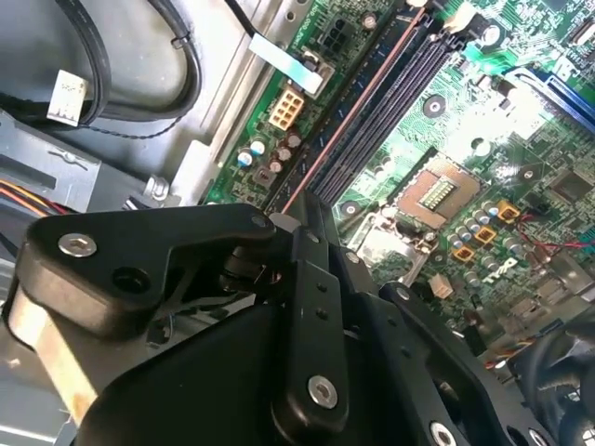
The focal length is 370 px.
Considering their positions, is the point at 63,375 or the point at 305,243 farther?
the point at 305,243

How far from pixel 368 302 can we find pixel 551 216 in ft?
0.65

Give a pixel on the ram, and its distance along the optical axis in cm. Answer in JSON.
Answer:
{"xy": [346, 122], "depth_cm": 16.1}

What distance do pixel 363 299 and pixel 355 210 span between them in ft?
0.45

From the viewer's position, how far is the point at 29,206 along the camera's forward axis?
20.8 cm

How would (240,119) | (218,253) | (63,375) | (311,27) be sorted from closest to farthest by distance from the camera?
(63,375), (218,253), (311,27), (240,119)

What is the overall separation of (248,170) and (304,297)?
140mm

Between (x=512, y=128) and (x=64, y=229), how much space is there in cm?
21.3

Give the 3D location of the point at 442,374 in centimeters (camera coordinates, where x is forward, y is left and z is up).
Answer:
(9.5, -3.8, -4.0)

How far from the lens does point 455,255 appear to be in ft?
0.79

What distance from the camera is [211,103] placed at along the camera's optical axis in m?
0.20

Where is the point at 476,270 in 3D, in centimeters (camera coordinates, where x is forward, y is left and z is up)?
(25.6, -12.6, -3.4)

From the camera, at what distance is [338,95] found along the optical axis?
183 millimetres

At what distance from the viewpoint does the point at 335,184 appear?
21.2 centimetres

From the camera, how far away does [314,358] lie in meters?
0.07

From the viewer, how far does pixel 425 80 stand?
0.584 ft

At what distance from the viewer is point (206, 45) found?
188 millimetres

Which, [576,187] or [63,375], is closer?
[63,375]
